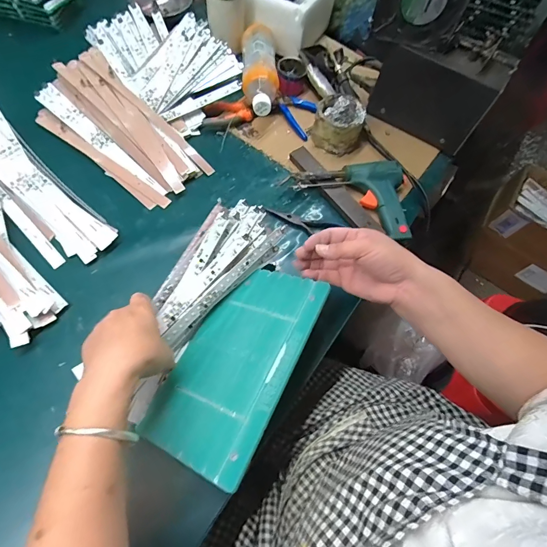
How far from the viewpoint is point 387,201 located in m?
0.54

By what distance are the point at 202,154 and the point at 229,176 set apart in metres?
0.07

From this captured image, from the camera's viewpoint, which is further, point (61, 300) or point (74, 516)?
point (61, 300)

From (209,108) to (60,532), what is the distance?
1.974 ft

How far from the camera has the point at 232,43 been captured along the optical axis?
0.67 metres

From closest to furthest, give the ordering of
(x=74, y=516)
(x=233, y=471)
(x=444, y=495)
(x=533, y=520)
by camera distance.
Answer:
(x=533, y=520), (x=444, y=495), (x=74, y=516), (x=233, y=471)

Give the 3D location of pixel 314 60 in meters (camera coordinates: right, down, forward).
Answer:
(0.074, -0.388, 0.631)

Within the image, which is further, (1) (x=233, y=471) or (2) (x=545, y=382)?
(2) (x=545, y=382)

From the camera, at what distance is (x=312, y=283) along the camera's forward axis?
16.77 inches

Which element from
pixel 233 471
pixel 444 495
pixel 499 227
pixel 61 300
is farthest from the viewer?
pixel 499 227

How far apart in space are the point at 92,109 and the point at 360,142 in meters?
0.45

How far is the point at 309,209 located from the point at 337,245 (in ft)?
0.64

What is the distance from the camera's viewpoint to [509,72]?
0.51 m

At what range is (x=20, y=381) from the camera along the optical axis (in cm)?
40.7

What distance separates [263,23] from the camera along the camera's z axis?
2.149 feet

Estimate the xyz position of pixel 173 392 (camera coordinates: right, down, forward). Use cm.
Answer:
(-11.4, 13.6, 39.6)

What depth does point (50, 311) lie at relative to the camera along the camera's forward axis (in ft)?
1.43

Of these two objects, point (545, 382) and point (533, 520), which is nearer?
point (533, 520)

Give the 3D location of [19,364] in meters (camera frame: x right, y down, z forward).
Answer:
(-0.303, 0.109, 0.414)

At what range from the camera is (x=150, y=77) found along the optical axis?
601 millimetres

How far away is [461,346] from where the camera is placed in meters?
0.38

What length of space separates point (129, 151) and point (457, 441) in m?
0.56

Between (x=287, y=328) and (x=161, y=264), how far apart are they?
0.21 m
